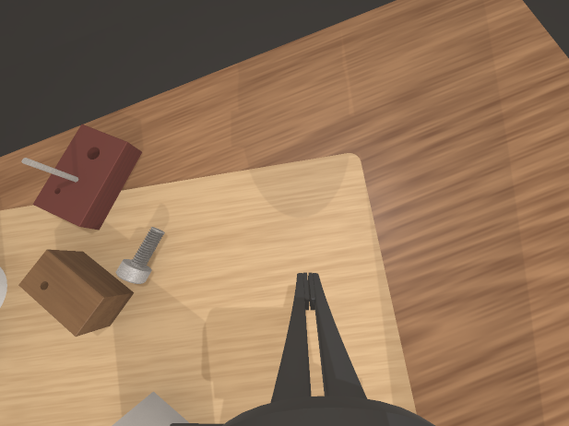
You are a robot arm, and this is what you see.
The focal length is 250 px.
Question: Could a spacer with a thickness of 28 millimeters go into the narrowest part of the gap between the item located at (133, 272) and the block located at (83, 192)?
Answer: yes

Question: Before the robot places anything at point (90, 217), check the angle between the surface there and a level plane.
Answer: roughly 89°

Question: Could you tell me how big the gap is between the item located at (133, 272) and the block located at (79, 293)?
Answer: roughly 11 millimeters

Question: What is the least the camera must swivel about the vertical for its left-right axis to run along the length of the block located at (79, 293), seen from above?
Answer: roughly 33°

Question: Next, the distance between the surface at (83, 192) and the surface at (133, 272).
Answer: roughly 84 millimeters

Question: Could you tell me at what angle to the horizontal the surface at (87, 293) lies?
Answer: roughly 0°

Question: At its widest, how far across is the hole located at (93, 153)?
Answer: roughly 12 millimeters

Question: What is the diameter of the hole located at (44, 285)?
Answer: roughly 6 millimeters

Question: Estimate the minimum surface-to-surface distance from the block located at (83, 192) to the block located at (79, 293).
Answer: roughly 22 millimeters

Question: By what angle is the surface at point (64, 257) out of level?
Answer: roughly 89°

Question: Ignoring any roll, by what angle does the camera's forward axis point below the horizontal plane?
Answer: roughly 77°

